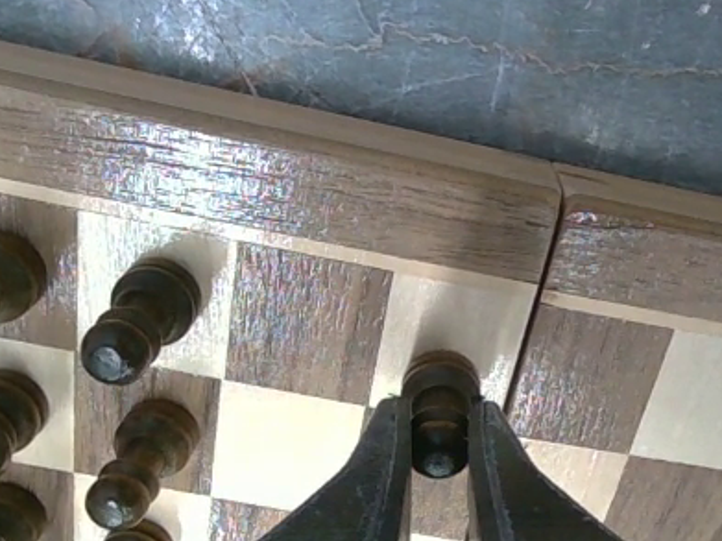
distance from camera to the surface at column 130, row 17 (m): 0.165
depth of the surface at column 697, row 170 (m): 0.164
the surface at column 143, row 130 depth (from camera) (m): 0.147
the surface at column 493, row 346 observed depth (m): 0.156
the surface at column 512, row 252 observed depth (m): 0.148
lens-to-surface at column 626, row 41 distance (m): 0.157
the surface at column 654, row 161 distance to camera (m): 0.165
